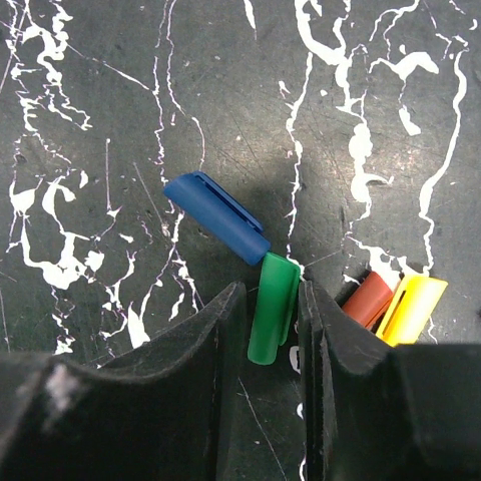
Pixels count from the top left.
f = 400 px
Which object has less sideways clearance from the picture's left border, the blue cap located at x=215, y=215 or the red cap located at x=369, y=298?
The blue cap
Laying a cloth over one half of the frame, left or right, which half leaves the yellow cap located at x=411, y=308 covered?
Right
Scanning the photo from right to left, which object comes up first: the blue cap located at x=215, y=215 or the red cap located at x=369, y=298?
The red cap
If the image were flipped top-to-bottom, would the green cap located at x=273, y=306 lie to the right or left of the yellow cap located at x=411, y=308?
Left
